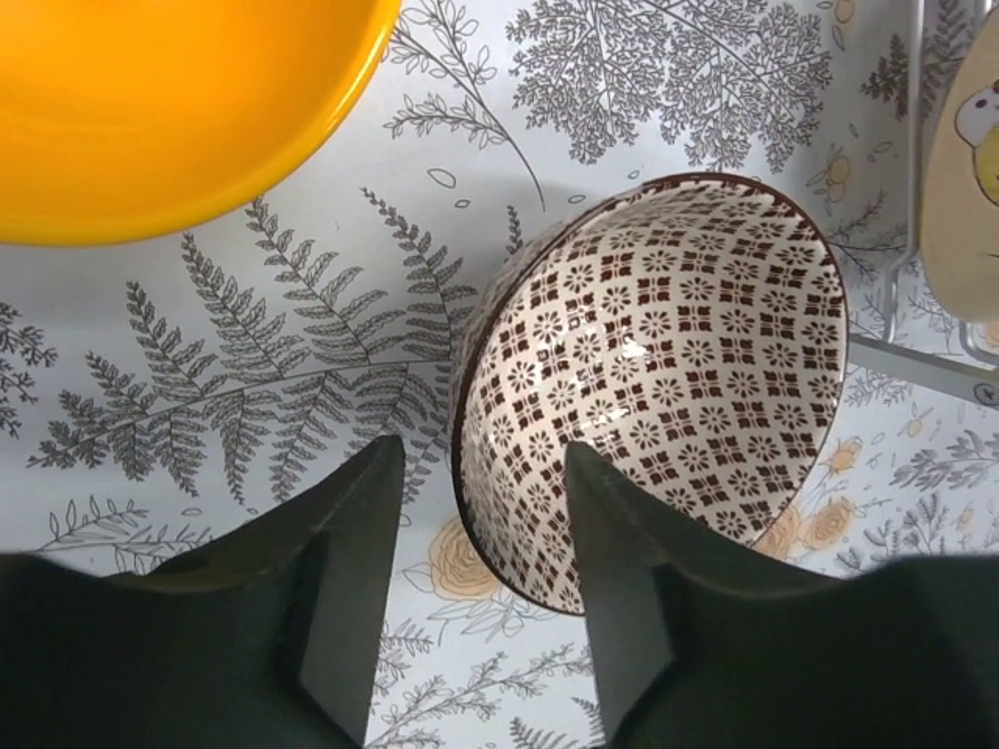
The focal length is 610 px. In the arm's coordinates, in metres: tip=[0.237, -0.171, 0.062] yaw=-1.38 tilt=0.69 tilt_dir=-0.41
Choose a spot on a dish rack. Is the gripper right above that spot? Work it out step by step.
Dish rack: at (973, 383)
Going straight down, the gripper lands at: (420, 394)
Error right in the image ~ 0.163 m
Error up in the image ~ 0.002 m
Image right, in the arm's axes = (cos(yaw), sin(yaw)) = (cos(-1.38), sin(-1.38)) = (0.190, -0.982)
Image up, in the arm's axes = (-sin(yaw), cos(yaw)) = (0.982, 0.190)
Move = error right * image right + error up * image up = 0.163 * (0.190, -0.982) + 0.002 * (0.982, 0.190) = (0.033, -0.160) m
Goal = tip + move = (0.237, -0.171) + (0.033, -0.160) = (0.270, -0.331) m
Distance to move = sqrt(0.033**2 + (-0.160)**2) = 0.163 m
Lined up (within 0.02 m)? 0.163 >= 0.02, so no
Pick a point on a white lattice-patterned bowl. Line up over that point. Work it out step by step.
White lattice-patterned bowl: at (664, 331)
Going straight down, the gripper lands at: (420, 394)
Error right in the image ~ 0.077 m
Error up in the image ~ 0.017 m
Image right, in the arm's axes = (cos(yaw), sin(yaw)) = (cos(-1.38), sin(-1.38)) = (0.190, -0.982)
Image up, in the arm's axes = (-sin(yaw), cos(yaw)) = (0.982, 0.190)
Move = error right * image right + error up * image up = 0.077 * (0.190, -0.982) + 0.017 * (0.982, 0.190) = (0.031, -0.072) m
Goal = tip + move = (0.237, -0.171) + (0.031, -0.072) = (0.268, -0.243) m
Distance to move = sqrt(0.031**2 + (-0.072)**2) = 0.078 m
Lined up to begin with (within 0.02 m)? 0.078 >= 0.02, so no
